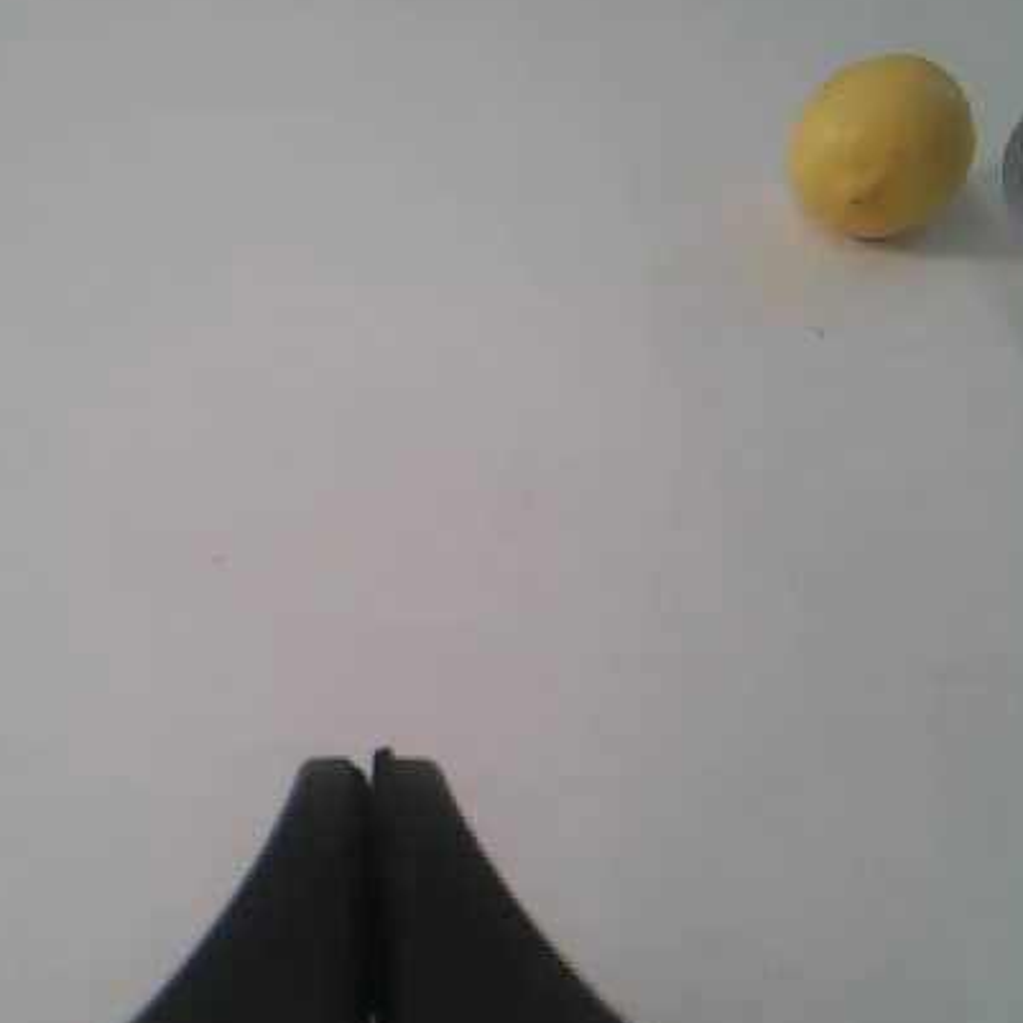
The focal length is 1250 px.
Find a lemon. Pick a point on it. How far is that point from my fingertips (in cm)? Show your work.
Where the fingertips would meet: at (368, 849), depth: about 12.0 cm
Lemon: at (878, 141), depth: about 37.0 cm
Forward = object depth - fingertip depth = 37.0 - 12.0 = 25.0 cm
Right of the fingertips: about 15.3 cm
Down from the fingertips: about -14.1 cm
Total distance = sqrt(forward^2 + right^2 + down^2) = sqrt(25.0^2 + 15.3^2 + (-14.1)^2) = 32.5 cm
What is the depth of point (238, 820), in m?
0.26
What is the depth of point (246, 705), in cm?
28.0
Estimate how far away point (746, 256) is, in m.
0.42
